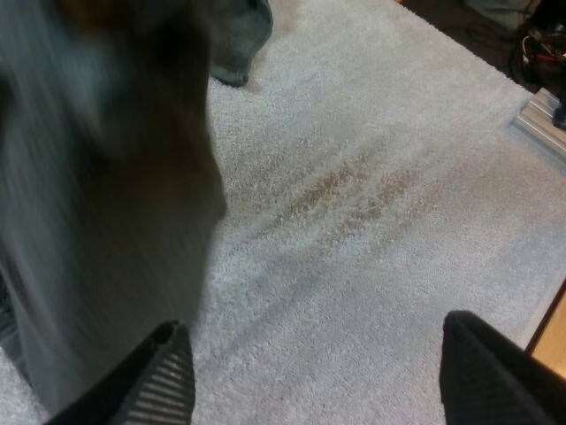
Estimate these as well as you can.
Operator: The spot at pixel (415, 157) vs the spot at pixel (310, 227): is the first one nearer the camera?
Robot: No
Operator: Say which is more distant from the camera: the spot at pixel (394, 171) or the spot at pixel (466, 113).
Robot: The spot at pixel (466, 113)
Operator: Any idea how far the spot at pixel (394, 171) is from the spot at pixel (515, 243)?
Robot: 12.2 centimetres
